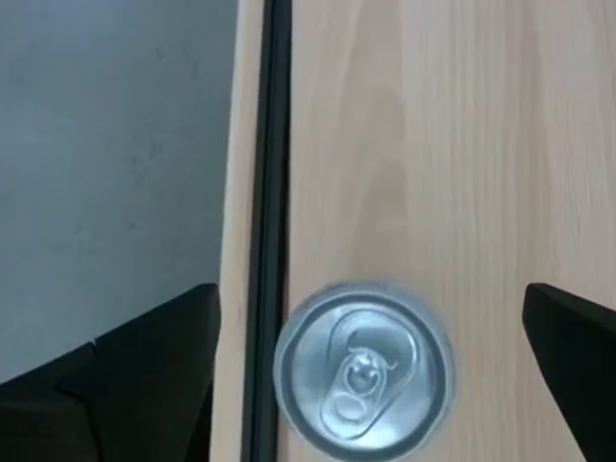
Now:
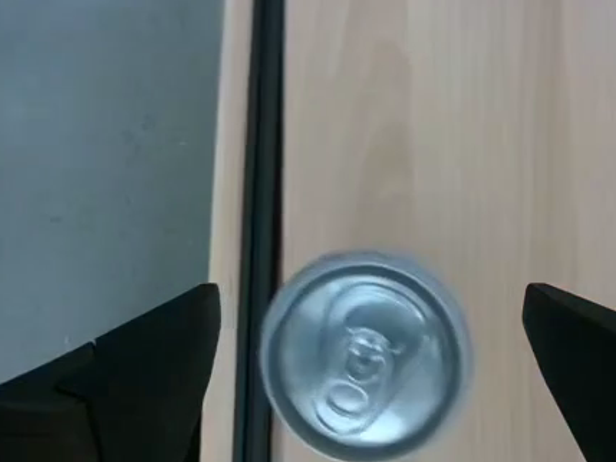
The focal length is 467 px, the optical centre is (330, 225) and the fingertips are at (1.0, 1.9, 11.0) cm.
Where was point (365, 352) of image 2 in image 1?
[363, 368]
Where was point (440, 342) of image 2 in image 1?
[427, 360]
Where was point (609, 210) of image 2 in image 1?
[587, 240]
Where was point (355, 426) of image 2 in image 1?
[355, 433]
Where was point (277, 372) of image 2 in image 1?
[289, 387]
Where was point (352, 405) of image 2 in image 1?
[353, 414]
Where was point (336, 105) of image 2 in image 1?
[339, 146]
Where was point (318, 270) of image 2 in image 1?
[323, 297]
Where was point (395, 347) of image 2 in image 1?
[389, 364]
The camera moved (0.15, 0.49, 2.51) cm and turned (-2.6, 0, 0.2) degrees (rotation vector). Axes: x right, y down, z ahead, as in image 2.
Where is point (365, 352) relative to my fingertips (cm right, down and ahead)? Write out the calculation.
Same point in image 1: (363, 368)
Lens distortion: small
Without the rotation = (363, 368) rotated by (2.6, 0, -0.2) degrees = (363, 345)
Shift in y = 345 − 352 = -7 px, too small to triangulate
Depth by eye ≈ 12.5 cm
Right of the camera = (x − centre x) × depth ÷ focal length = (365 − 330) × 12.5 ÷ 467 = 0.9 cm
Down from the camera = (y − centre y) × depth ÷ focal length = (352 − 225) × 12.5 ÷ 467 = 3.4 cm
From the fingertips = (right, down, depth) − fingertips = (0.9, 3.4, 12.5) − (1.0, 1.9, 11.0) = (-0.1, 1.5, 1.5) cm
Would closing now pinch that exact spot? no
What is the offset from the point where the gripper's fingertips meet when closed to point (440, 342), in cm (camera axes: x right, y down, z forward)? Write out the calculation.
Same point in image 1: (427, 360)
Lens distortion: small
Without the rotation = (427, 360) rotated by (2.6, 0, -0.2) degrees = (426, 337)
Shift in x = 426 − 440 = -14 px
Pixels from centre = 426 − 330 = 96 px
Depth = (focal length × move right − pixels from centre × move ahead) ÷ shift = (467 × 0.15 − 96 × 2.51) ÷ (-14) = (70.05 − 240.96) ÷ (-14) = -170.91 ÷ (-14) = 12.2 cm
Right of the camera = (x − centre x) × depth ÷ focal length = (440 − 330) × 12.2 ÷ 467 = 2.9 cm
Down from the camera = (y − centre y) × depth ÷ focal length = (342 − 225) × 12.2 ÷ 467 = 3.1 cm
From the fingertips = (right, down, depth) − fingertips = (2.9, 3.1, 12.2) − (1.0, 1.9, 11.0) = (1.9, 1.2, 1.2) cm
Would closing now pinch that exact spot? maybe
